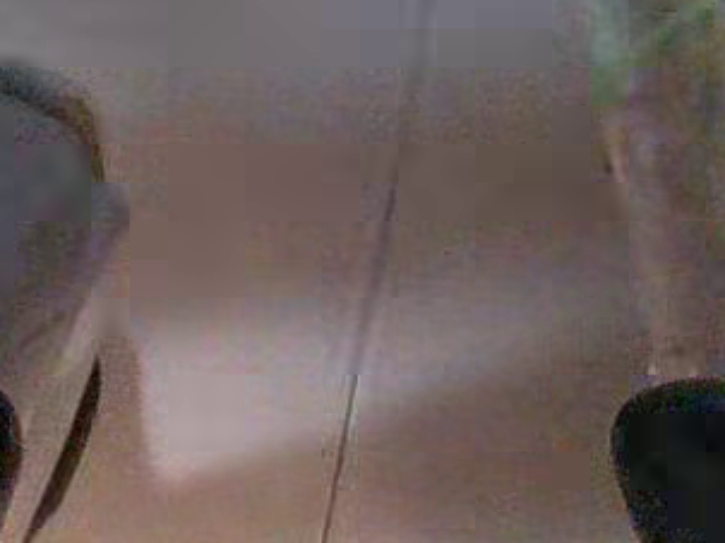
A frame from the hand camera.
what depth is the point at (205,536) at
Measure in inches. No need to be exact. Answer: around 21 in
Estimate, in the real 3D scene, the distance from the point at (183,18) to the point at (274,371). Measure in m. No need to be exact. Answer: around 0.20 m
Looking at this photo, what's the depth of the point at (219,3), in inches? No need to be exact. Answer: around 21 in
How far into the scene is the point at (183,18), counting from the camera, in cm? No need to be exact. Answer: around 53 cm
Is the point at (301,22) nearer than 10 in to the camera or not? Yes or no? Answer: no
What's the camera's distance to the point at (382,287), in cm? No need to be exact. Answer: around 56 cm
